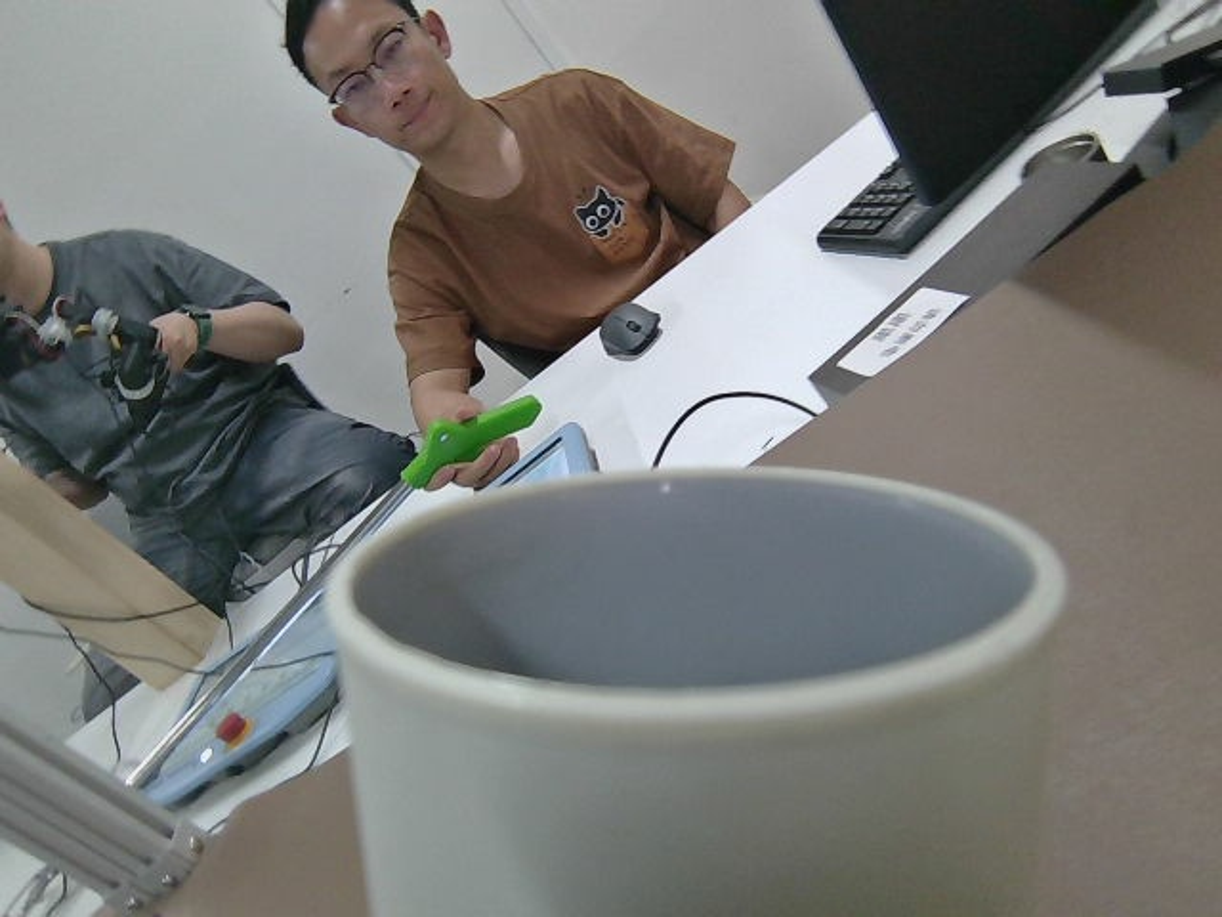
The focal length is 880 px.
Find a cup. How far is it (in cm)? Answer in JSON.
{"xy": [642, 660], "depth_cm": 14.4}
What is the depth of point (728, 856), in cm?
7.6
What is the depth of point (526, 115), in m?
1.285
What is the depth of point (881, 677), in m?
0.081
